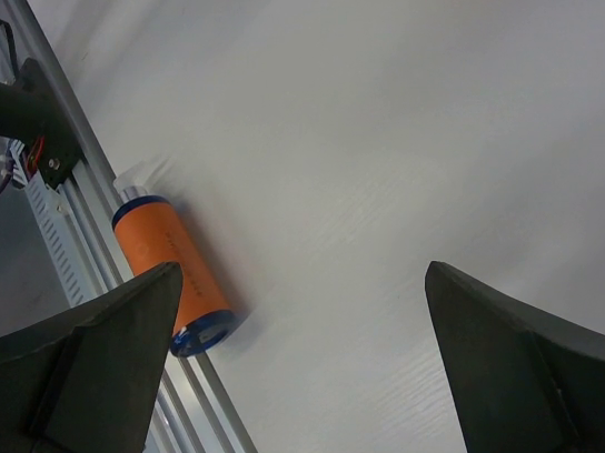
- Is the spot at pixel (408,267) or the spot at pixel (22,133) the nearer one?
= spot at pixel (408,267)
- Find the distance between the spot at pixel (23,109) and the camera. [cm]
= 51.1
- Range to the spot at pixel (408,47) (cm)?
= 30.2
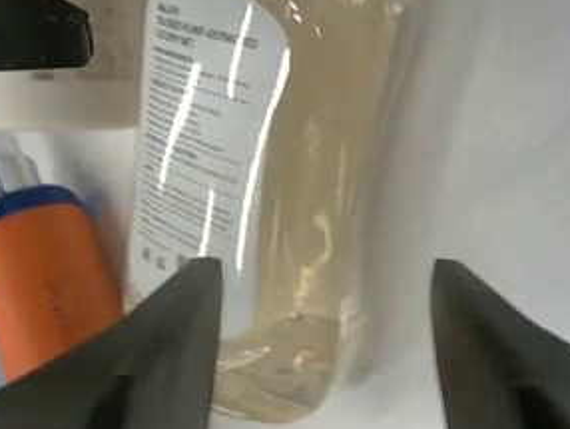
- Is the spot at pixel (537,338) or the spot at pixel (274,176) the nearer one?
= spot at pixel (537,338)
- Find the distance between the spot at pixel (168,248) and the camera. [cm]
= 25.7
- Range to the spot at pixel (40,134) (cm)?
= 41.0
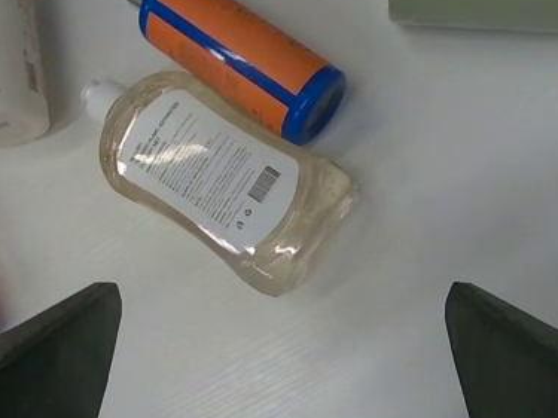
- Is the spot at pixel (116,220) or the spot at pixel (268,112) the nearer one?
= spot at pixel (268,112)
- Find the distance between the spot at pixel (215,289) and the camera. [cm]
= 39.1
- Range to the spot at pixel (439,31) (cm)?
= 38.7
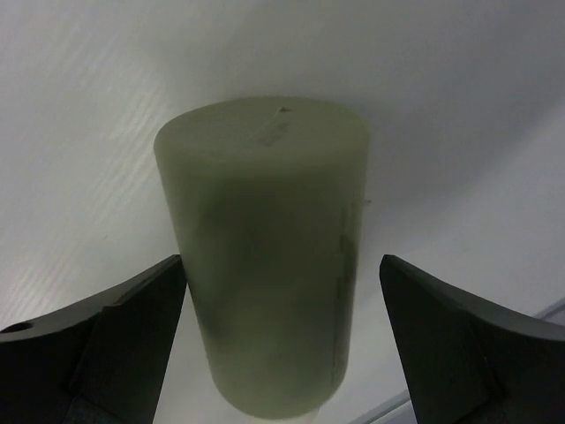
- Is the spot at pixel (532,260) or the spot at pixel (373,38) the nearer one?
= spot at pixel (373,38)
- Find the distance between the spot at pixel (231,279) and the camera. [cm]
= 10.9
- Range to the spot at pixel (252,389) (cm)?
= 13.7
